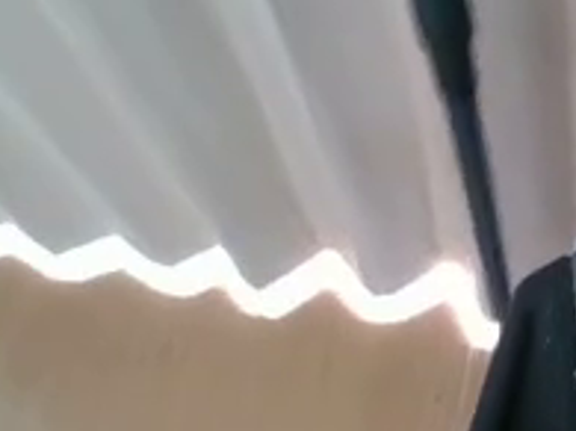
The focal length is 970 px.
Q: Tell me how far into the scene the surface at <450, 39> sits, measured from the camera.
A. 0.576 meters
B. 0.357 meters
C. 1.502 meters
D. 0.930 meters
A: A
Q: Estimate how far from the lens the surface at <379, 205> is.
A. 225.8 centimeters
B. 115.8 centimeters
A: B
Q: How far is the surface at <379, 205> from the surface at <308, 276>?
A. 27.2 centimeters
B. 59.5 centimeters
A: A
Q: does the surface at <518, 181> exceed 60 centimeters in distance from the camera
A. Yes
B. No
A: A
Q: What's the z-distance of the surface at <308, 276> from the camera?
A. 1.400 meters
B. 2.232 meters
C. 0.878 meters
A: A
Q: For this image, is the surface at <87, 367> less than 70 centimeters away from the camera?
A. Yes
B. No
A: B
